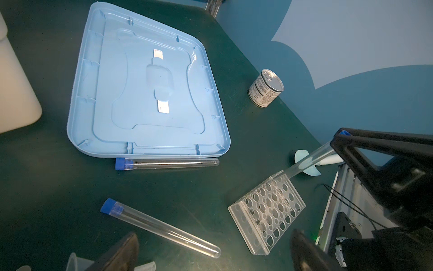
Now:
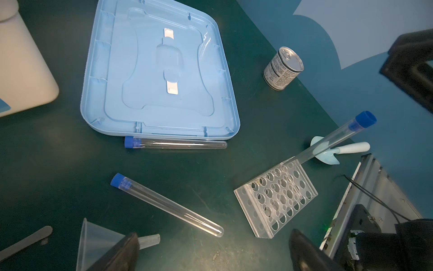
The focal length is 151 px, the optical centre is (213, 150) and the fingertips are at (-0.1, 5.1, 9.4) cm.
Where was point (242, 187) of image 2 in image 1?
[236, 204]
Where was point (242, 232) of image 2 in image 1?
[238, 251]
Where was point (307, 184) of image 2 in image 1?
[296, 196]
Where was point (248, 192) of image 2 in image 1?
[243, 208]
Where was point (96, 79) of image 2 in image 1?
[84, 99]
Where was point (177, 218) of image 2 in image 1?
[173, 241]
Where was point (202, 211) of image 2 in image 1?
[198, 232]
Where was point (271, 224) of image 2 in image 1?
[266, 239]
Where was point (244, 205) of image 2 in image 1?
[239, 222]
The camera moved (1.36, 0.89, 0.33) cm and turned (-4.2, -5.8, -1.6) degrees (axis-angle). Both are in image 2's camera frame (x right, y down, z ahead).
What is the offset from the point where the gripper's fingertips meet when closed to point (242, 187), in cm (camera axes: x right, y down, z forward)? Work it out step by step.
Same point in image 1: (236, 204)
Lens distortion: small
Corrected for the turn = (236, 204) rotated by (4.2, 5.8, 1.6) degrees = (250, 194)
Parallax in x = 250 − 242 = 8 px, too small to triangulate
Estimated depth ≈ 23.0 cm
Right of the camera ≈ 4.5 cm
Down from the camera ≈ 5.3 cm
Offset = (right, down, depth) − fingertips = (4.5, 5.3, 23.0) − (-0.1, 5.1, 9.4) = (4.6, 0.2, 13.6) cm
Between the fingers? no
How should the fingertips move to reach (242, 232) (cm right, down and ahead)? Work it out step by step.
Same point in image 1: (238, 251)
Lens distortion: small
Corrected for the turn = (238, 251) rotated by (4.2, 5.8, 1.6) degrees = (250, 238)
Parallax in x = 250 − 242 = 8 px, too small to triangulate
Estimated depth ≈ 23.2 cm
Right of the camera ≈ 4.5 cm
Down from the camera ≈ 11.7 cm
Offset = (right, down, depth) − fingertips = (4.5, 11.7, 23.2) − (-0.1, 5.1, 9.4) = (4.6, 6.6, 13.8) cm
Between the fingers? no
